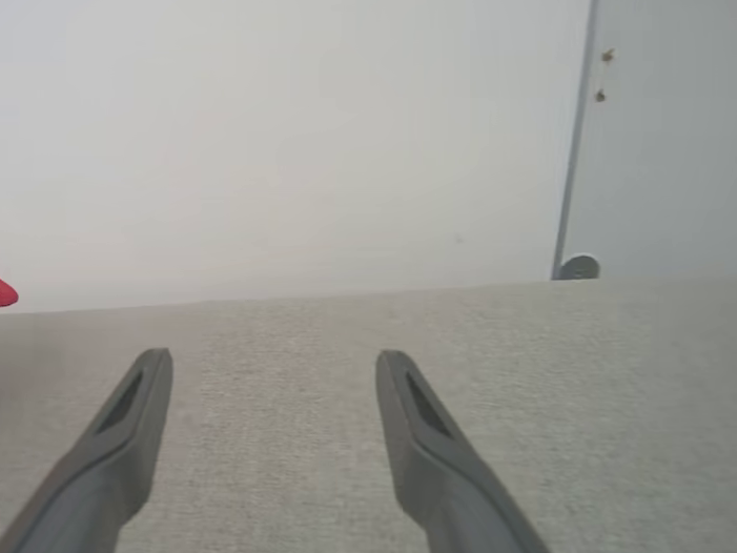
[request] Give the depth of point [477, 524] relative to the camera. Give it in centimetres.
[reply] 7.0
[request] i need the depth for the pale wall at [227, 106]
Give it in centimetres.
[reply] 49.8
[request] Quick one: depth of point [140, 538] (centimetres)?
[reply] 20.2
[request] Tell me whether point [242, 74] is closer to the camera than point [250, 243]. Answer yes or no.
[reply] Yes.
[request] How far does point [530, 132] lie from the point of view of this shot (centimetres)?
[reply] 53.3
